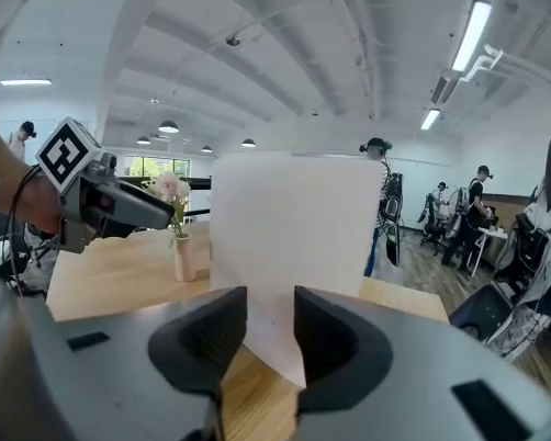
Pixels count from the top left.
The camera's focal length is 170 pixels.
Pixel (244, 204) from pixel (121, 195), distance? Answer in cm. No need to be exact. 16 cm
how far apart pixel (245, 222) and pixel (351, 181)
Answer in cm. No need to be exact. 14 cm
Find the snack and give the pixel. I can't see the snack here.
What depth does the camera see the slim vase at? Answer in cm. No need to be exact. 41 cm
